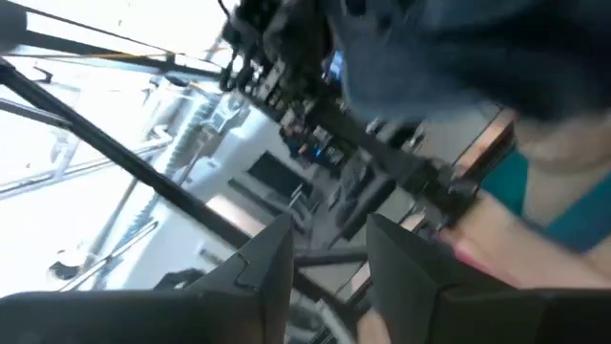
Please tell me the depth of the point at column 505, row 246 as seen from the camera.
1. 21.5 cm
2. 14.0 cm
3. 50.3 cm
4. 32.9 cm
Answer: 3
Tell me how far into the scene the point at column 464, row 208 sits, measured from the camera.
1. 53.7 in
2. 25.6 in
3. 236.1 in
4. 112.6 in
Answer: 2
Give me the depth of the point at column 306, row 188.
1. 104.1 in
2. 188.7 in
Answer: 2
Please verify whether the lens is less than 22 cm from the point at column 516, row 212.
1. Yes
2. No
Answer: 2
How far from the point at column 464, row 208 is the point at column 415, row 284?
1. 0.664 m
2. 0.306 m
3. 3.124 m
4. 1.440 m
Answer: 1
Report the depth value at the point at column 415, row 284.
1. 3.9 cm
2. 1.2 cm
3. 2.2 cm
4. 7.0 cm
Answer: 4
